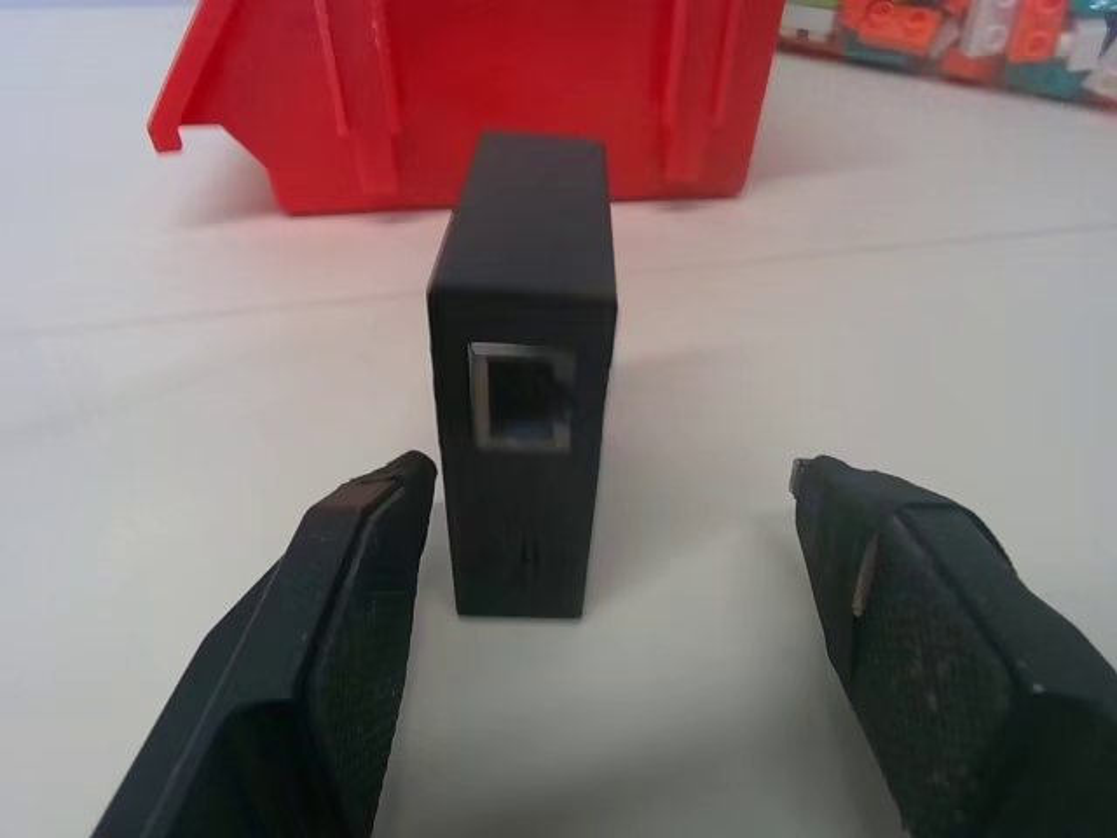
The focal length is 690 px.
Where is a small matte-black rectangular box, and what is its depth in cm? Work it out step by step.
Location: (520, 367)
Edge pixels: (433, 375), (606, 375)
Size in the image = 606 − 433 = 173 px
Real size ≈ 1.9 cm
Depth = focal length × real size ÷ size in the image = 690 × 1.9 ÷ 173 = 7.6 cm
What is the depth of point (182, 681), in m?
0.060
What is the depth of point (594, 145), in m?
0.110
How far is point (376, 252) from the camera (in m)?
0.198
